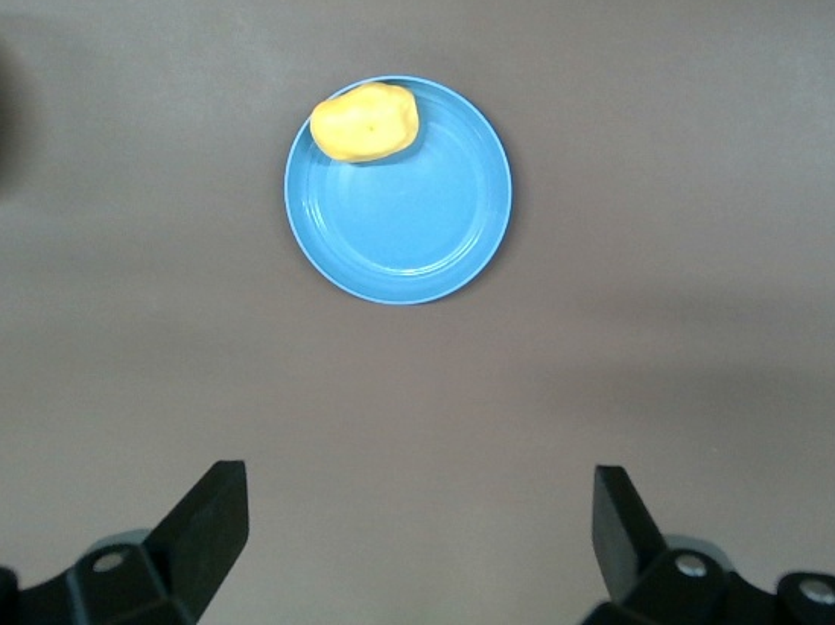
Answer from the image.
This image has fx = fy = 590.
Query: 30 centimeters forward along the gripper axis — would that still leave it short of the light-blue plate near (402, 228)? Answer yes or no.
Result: Yes
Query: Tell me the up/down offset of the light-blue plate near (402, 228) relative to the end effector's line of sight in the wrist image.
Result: Up: 4.7 centimeters
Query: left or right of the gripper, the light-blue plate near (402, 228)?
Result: Left
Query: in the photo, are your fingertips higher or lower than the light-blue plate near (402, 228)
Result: Lower
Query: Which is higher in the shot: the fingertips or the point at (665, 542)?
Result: The fingertips
